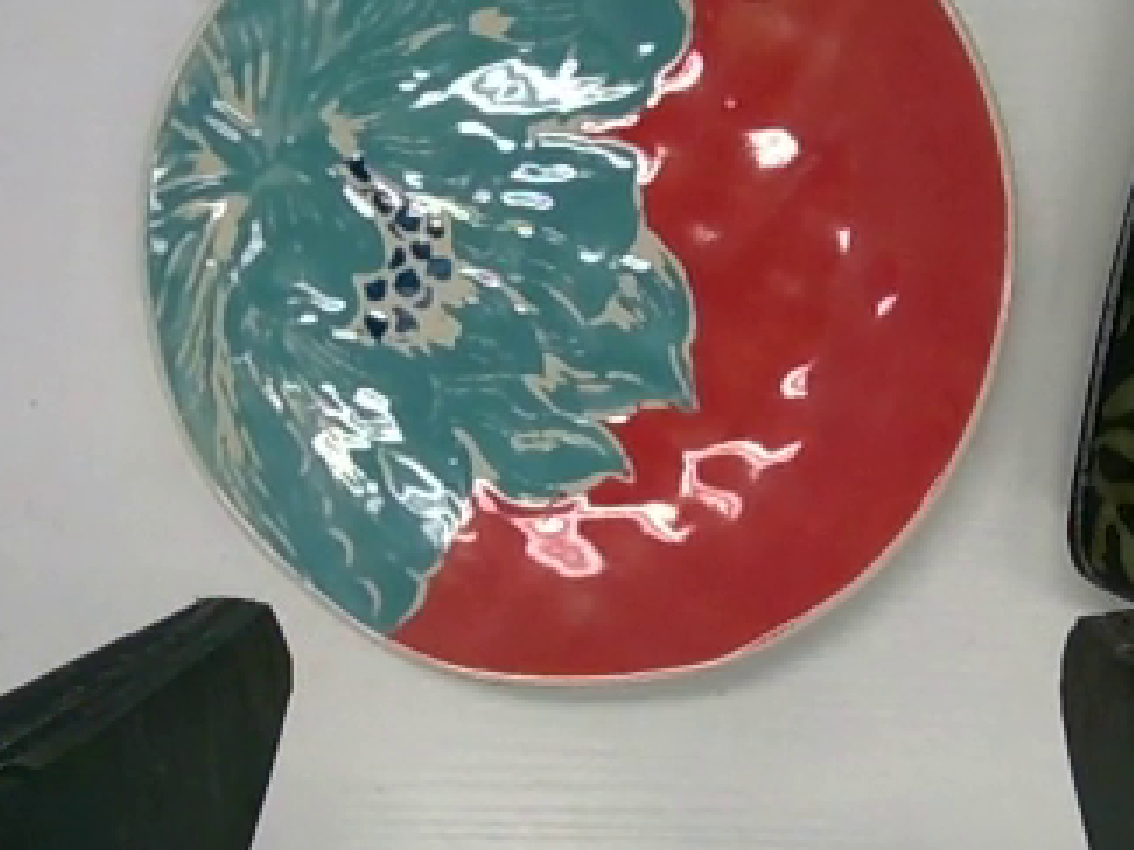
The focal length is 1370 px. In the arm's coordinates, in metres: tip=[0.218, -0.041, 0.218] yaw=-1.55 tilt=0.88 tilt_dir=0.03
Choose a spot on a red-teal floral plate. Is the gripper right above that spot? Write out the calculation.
Red-teal floral plate: pixel (575, 246)
Going straight down, the gripper lands at: (705, 546)
Gap right in the picture ≈ -0.033 m
Gap up in the picture ≈ 0.076 m
Picture right, in the arm's axes = (cos(yaw), sin(yaw)) = (cos(-1.55), sin(-1.55)) = (0.021, -1.000)
Picture up, in the arm's axes = (-sin(yaw), cos(yaw)) = (1.000, 0.021)
Move = gap right × picture right + gap up × picture up = -0.033 × (0.021, -1.000) + 0.076 × (1.000, 0.021) = (0.075, 0.035) m
New position = tip + move = (0.218, -0.041) + (0.075, 0.035) = (0.293, -0.006) m
Distance to move = √(0.075² + 0.035²) = 0.083 m
Lined up (within 0.02 m)? 0.083 ≥ 0.02, so no
